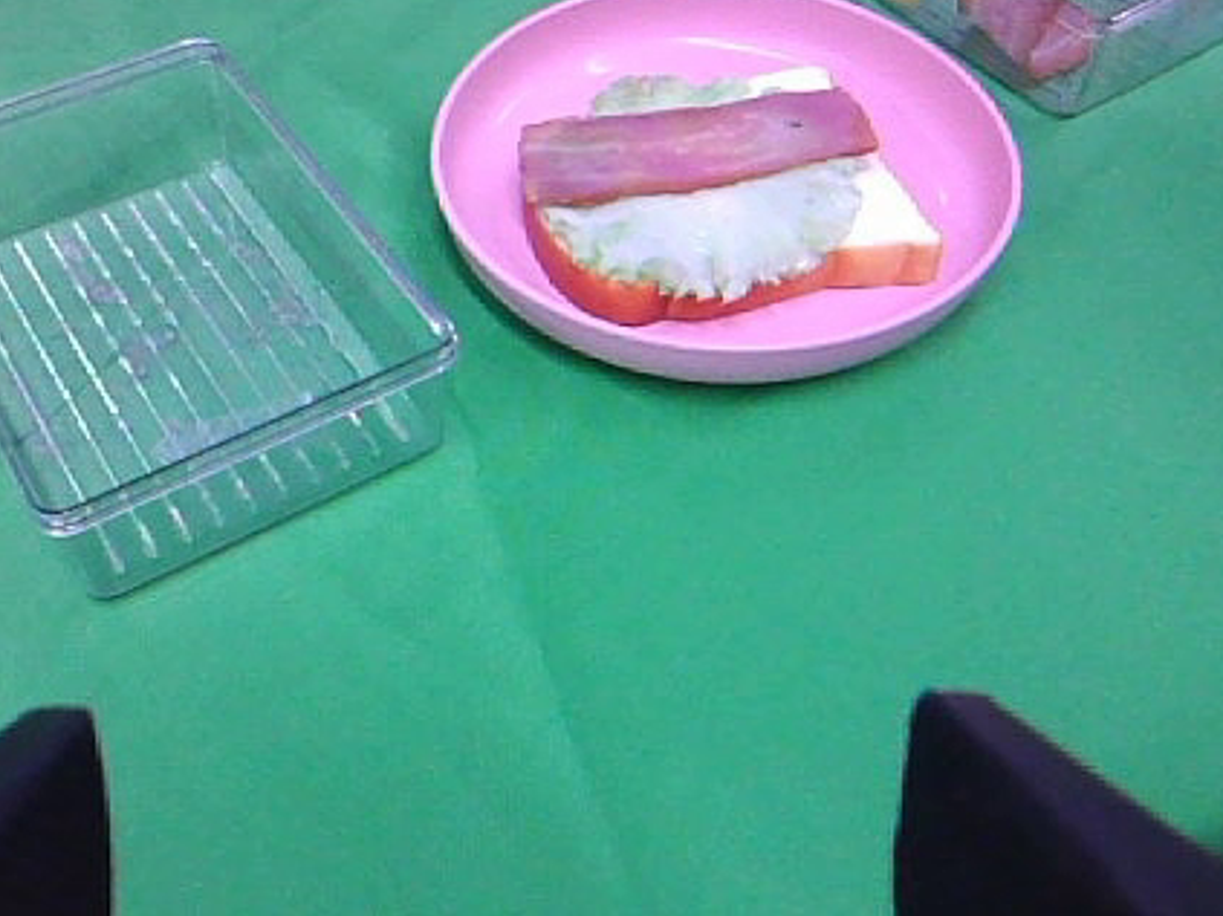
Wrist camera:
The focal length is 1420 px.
> If you cut the picture in two and binned the half with the container near (192,342), which half, left or right, did you bin?
left
> Which half of a mirrored copy of this photo contains the container near (192,342), left or right?
right
